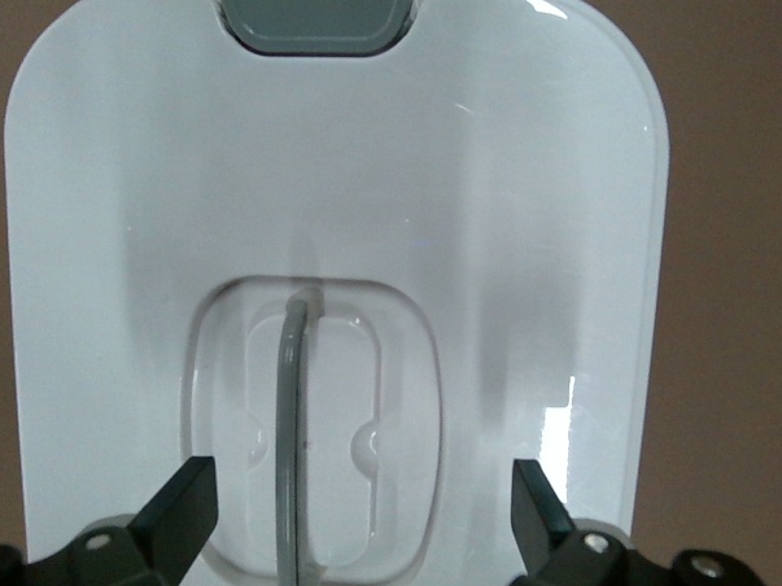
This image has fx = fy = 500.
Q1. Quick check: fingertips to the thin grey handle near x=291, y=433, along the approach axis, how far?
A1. about 0.014 metres

